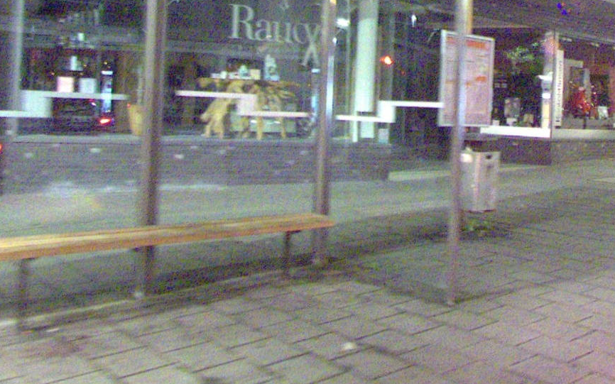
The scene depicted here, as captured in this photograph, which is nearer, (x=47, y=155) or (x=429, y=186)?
(x=47, y=155)

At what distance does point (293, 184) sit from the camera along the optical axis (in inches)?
374

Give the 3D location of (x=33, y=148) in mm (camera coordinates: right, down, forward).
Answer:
(-3255, -509, 8438)

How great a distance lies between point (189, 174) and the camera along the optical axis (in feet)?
30.1

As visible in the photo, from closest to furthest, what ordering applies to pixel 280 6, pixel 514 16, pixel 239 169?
pixel 239 169, pixel 514 16, pixel 280 6

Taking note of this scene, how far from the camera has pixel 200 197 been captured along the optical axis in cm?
834

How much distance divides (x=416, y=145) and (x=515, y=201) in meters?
5.79

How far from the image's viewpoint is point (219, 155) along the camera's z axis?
9.31 metres

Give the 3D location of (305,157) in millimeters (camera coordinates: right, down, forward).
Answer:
(-33, -469, 9804)

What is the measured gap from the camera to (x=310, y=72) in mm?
14541

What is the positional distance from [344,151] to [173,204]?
118 inches

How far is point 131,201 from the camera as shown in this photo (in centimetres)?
799

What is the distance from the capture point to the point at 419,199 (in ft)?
28.3

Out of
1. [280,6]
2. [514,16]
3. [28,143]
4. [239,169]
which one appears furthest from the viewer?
[280,6]

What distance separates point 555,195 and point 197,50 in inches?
417

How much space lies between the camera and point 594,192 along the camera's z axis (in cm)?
954

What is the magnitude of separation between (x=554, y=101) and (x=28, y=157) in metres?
9.50

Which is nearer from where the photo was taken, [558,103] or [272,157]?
[272,157]

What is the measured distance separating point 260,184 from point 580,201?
13.3ft

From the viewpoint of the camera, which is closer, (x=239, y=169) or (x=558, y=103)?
(x=239, y=169)

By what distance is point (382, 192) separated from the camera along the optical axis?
923cm

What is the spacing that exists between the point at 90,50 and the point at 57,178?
33.3 feet

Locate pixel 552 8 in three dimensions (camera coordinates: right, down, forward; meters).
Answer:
(4.55, -3.27, 12.71)
